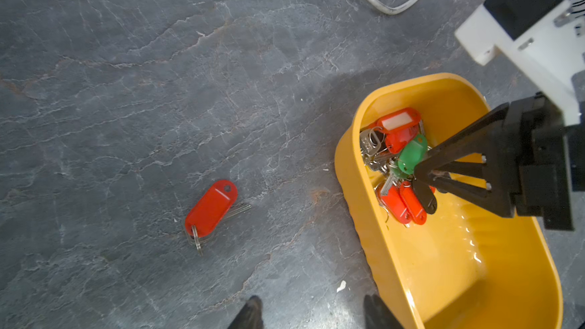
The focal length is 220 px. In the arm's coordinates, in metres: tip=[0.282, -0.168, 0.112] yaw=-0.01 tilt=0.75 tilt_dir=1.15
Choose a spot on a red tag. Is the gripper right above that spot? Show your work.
Red tag: at (216, 202)
Going straight down, the gripper lands at: (271, 266)
Gap right in the picture: about -0.048 m
Gap up in the picture: about 0.051 m
Picture right, in the arm's axes = (cos(yaw), sin(yaw)) = (cos(-0.01), sin(-0.01)) = (1.000, -0.010)
Picture up, in the arm's axes = (-sin(yaw), cos(yaw)) = (0.010, 1.000)
Move = gap right * picture right + gap up * picture up = -0.048 * (1.000, -0.010) + 0.051 * (0.010, 1.000) = (-0.047, 0.051) m
New position = tip + move = (0.282, -0.168) + (-0.047, 0.051) = (0.235, -0.117) m
Length of the move = sqrt((-0.047)^2 + 0.051^2) = 0.069 m
Lined up (within 0.02 m)? 0.069 >= 0.02, so no
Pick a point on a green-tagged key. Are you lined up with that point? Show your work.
Green-tagged key: at (414, 151)
Going straight down, the gripper lands at: (271, 266)
Gap right in the picture: about 0.145 m
Gap up in the picture: about 0.104 m
Picture right, in the arm's axes = (cos(yaw), sin(yaw)) = (cos(-0.01), sin(-0.01)) = (1.000, -0.010)
Picture up, in the arm's axes = (-sin(yaw), cos(yaw)) = (0.010, 1.000)
Move = gap right * picture right + gap up * picture up = 0.145 * (1.000, -0.010) + 0.104 * (0.010, 1.000) = (0.146, 0.103) m
New position = tip + move = (0.282, -0.168) + (0.146, 0.103) = (0.428, -0.065) m
Length of the move = sqrt(0.146^2 + 0.103^2) = 0.179 m
Lined up (within 0.02 m)? 0.179 >= 0.02, so no
